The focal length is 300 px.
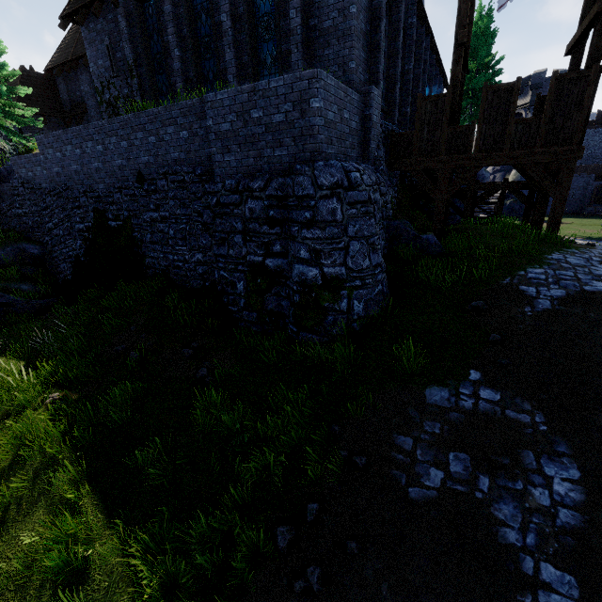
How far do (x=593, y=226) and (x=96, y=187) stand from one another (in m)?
42.8

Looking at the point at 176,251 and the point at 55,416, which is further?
the point at 176,251

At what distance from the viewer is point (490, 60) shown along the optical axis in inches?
1208

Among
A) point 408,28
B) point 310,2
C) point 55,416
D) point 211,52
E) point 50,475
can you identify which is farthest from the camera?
point 408,28

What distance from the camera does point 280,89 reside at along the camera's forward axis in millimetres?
7254

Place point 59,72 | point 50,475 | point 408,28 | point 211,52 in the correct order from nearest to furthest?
point 50,475 < point 211,52 < point 408,28 < point 59,72

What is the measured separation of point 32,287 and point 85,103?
51.1 ft

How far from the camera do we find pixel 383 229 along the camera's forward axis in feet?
32.7

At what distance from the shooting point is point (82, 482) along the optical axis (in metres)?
5.16

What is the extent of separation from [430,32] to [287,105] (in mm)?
16866

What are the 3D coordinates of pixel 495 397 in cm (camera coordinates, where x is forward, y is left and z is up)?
(521, -337, -167)

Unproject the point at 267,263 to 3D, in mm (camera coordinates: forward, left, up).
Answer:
(8438, 936, 1042)

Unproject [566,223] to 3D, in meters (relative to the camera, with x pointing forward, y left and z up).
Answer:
(32.97, -29.11, 8.50)

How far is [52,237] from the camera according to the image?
14.4 m

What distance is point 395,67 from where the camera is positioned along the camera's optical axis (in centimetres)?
1375

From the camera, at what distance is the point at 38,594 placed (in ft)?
13.4

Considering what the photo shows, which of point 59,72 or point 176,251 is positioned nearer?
point 176,251

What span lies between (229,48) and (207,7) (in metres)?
2.16

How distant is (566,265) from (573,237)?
2558 centimetres

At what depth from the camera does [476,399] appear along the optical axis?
5.27 metres

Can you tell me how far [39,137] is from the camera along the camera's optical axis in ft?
42.2

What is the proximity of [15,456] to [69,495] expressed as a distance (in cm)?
191

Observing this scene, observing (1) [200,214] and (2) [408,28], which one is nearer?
(1) [200,214]
